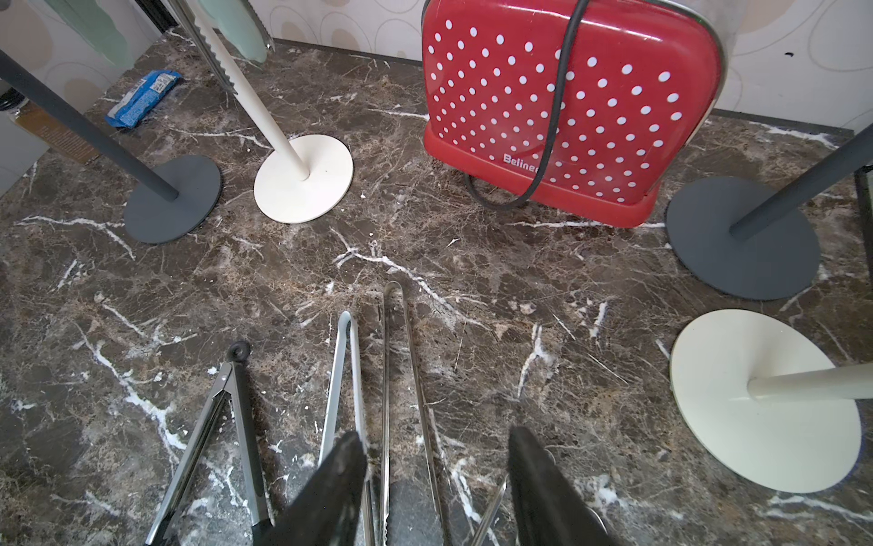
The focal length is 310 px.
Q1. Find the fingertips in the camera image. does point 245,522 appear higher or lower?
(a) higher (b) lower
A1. (b) lower

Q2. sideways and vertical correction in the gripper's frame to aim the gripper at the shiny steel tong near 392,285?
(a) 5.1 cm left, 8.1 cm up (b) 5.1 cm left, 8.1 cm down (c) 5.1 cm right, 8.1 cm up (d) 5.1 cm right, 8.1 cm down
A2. (b) 5.1 cm left, 8.1 cm down

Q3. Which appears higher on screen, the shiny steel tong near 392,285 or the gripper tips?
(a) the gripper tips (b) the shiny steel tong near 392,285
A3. (b) the shiny steel tong near 392,285

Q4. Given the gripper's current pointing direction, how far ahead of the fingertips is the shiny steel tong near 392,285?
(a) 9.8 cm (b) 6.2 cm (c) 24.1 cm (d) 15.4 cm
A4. (c) 24.1 cm

